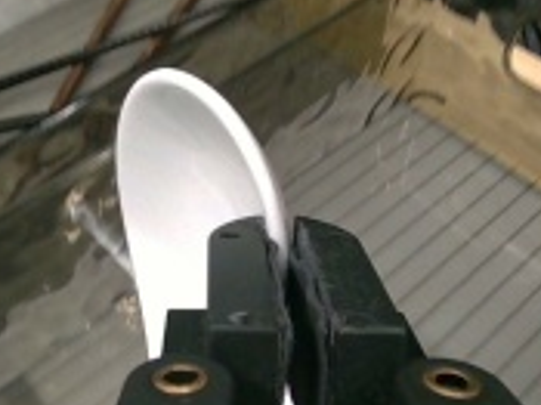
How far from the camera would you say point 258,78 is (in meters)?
0.226

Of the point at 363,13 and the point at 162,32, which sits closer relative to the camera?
the point at 363,13

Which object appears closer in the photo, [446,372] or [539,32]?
[446,372]

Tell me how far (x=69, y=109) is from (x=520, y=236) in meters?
0.178

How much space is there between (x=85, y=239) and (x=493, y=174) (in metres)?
0.173

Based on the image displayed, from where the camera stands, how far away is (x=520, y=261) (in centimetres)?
26.4

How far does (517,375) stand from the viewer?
23.4 cm

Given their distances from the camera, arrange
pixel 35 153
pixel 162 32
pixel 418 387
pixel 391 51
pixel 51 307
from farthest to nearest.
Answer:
pixel 162 32 → pixel 391 51 → pixel 51 307 → pixel 35 153 → pixel 418 387

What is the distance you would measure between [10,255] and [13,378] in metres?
0.061

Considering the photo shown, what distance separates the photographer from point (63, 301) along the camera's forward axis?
22.7 centimetres

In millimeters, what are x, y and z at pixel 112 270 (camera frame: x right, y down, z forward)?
(-58, 25, 240)

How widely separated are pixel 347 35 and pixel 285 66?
3.2cm

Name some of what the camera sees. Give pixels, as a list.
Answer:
- white spoon [190,183]

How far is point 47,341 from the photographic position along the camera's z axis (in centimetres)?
23.5

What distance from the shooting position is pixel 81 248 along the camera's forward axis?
21.7 centimetres

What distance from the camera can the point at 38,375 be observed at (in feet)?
0.751

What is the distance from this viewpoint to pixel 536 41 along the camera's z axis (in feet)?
0.878

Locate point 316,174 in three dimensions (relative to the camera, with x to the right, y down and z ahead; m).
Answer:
(0.019, -0.012, 0.290)
